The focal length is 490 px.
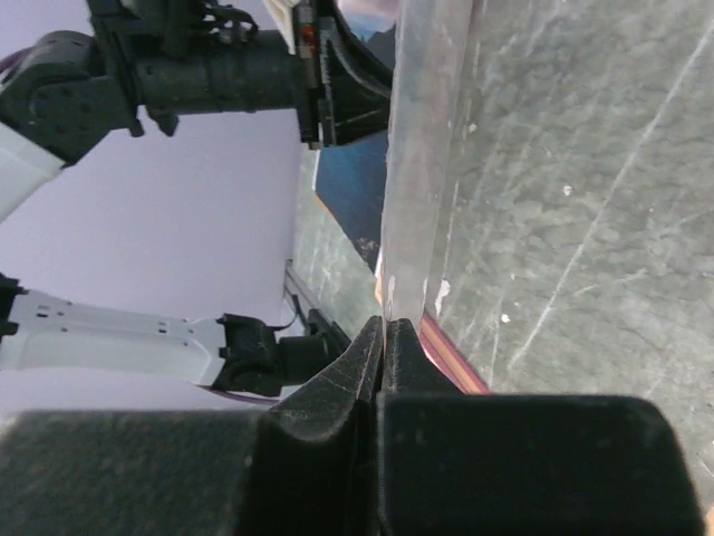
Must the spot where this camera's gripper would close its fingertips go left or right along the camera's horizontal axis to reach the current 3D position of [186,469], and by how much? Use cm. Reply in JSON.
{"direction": "left", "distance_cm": 2.2}

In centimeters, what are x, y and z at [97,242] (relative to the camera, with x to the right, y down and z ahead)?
(-39.3, -3.8, 78.3)

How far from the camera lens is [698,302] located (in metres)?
0.189

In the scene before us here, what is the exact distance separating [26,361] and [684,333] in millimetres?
526

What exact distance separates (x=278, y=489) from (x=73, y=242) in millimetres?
844

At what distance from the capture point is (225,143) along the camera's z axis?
2.616 feet

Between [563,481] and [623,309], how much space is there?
23.0 centimetres

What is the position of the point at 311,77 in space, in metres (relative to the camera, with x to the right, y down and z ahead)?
(-0.030, -0.132, 0.340)

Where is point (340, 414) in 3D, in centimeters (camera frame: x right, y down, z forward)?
(-0.2, 2.2, 7.3)

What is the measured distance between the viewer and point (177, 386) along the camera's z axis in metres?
0.904

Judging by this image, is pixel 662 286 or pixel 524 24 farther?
pixel 524 24

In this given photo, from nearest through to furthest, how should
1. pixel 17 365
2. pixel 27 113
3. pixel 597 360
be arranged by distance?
pixel 597 360 → pixel 27 113 → pixel 17 365

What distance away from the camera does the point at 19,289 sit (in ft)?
1.608

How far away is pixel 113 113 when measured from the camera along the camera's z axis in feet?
1.144

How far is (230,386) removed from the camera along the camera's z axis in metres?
0.572

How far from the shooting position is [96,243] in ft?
2.569

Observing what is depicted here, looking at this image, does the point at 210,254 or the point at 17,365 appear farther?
the point at 210,254

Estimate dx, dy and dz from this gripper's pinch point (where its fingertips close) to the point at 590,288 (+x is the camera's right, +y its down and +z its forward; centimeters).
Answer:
(11.3, -0.7, 9.5)

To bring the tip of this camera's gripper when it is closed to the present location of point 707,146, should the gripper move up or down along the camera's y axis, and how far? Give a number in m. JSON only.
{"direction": "up", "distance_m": 0.069}

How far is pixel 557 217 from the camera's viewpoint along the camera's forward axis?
268 mm

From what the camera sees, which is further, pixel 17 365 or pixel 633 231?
pixel 17 365

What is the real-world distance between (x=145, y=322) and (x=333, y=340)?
0.215 meters

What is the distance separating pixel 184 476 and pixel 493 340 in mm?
313

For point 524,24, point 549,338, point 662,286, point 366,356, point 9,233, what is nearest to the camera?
point 366,356

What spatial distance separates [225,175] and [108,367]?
1.280ft

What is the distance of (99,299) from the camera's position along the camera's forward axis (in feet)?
2.657

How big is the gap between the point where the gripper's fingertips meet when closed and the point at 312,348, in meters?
0.480
